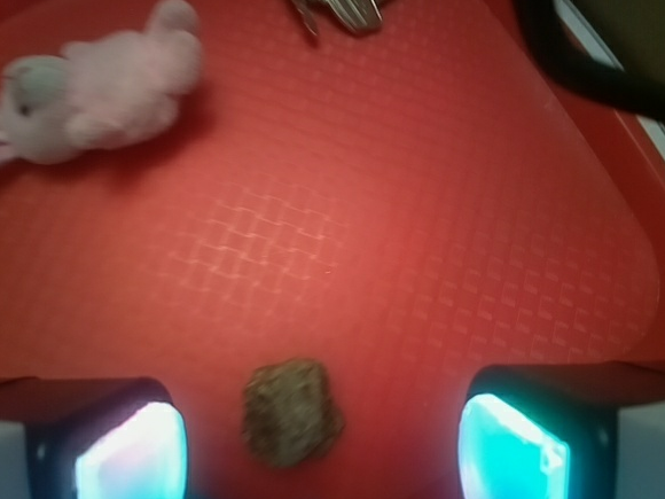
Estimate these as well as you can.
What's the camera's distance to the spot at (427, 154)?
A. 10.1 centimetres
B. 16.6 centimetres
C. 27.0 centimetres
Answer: B
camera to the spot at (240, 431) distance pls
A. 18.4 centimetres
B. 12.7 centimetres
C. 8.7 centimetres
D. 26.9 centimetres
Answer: B
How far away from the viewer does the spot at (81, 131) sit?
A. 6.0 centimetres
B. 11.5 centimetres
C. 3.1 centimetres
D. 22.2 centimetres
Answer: B
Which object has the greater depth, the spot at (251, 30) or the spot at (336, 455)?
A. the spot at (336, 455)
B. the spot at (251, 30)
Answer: B
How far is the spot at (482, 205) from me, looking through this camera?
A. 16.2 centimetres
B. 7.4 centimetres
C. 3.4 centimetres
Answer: A
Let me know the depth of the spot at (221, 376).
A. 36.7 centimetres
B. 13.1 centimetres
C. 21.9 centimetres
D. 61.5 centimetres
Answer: B
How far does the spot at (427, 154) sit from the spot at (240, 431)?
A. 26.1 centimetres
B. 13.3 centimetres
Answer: B
